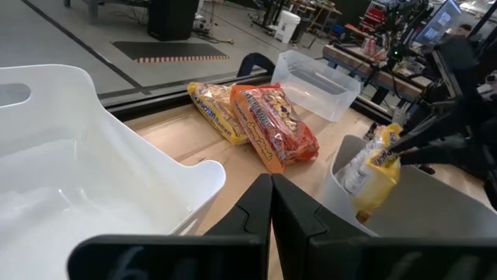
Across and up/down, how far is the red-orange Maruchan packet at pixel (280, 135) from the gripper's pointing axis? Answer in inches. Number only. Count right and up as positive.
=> (1.2, -2.1)
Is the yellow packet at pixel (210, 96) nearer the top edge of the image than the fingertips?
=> yes
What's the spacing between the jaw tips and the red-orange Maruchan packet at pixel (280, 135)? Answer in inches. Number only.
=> 9.4
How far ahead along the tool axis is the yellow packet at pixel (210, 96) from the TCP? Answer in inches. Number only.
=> 11.6
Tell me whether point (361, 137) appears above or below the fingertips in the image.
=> above
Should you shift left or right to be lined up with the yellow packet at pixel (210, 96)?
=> left
